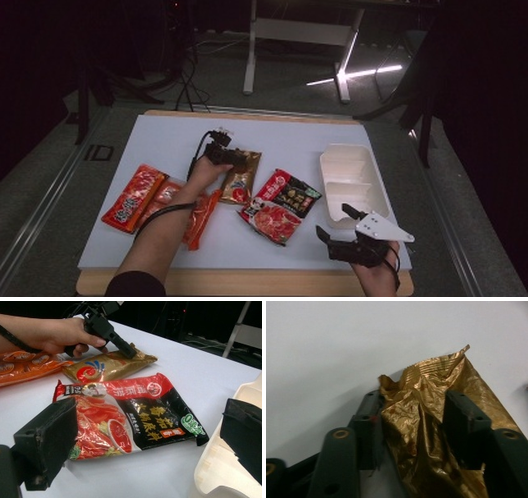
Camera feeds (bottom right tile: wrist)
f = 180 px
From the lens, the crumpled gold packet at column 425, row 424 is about 86 millimeters away.
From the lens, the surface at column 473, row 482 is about 74 millimeters away.
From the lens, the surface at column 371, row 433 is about 71 millimeters away.
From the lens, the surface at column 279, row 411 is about 97 millimeters away.
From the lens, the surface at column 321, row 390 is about 108 millimeters away.
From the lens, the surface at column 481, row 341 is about 171 millimeters away.
